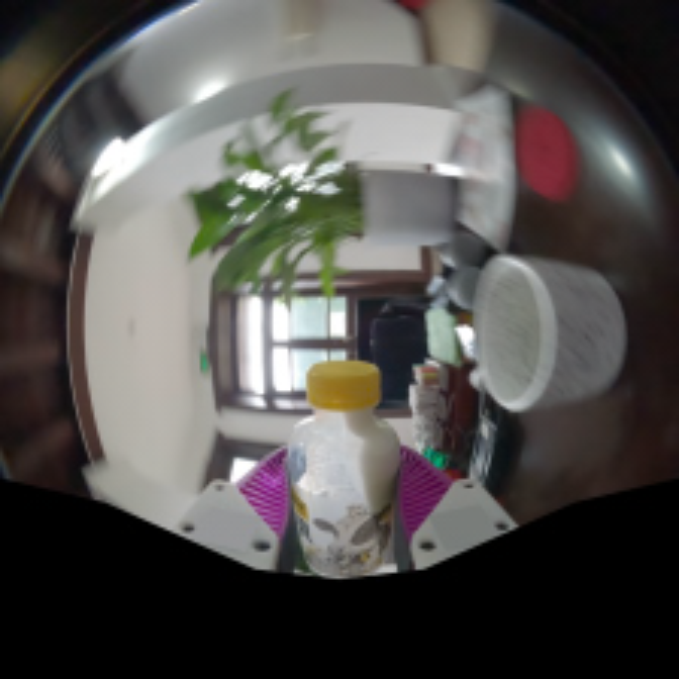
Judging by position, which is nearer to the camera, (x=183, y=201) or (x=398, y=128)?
(x=398, y=128)

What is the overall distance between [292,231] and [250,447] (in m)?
3.67

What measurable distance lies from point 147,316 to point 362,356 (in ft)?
8.61

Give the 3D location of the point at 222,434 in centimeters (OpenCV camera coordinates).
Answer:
(-174.1, 142.8, 347.2)

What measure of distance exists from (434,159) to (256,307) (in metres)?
3.16

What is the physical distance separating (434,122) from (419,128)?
3.23 inches

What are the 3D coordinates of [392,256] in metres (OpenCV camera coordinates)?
(0.654, -1.034, 3.181)

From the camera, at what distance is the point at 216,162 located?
1018 mm

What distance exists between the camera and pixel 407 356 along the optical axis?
866 mm

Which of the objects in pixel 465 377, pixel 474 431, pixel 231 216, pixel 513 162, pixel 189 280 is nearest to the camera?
pixel 513 162

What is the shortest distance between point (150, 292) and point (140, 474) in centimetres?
205.1

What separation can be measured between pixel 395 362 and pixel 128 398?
8.806ft

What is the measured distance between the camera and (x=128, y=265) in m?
1.99

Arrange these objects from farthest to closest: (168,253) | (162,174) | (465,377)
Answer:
(168,253) > (162,174) > (465,377)

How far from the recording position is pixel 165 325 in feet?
8.85

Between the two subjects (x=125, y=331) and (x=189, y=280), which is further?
(x=189, y=280)

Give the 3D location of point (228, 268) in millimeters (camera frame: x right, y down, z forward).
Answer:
(-216, -136, 470)

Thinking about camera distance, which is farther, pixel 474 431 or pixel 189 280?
pixel 189 280

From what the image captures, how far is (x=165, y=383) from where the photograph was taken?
2.67 m

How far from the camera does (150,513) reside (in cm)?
161.5

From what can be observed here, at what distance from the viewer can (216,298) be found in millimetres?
3329

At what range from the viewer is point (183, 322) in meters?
3.08

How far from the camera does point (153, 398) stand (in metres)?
2.42
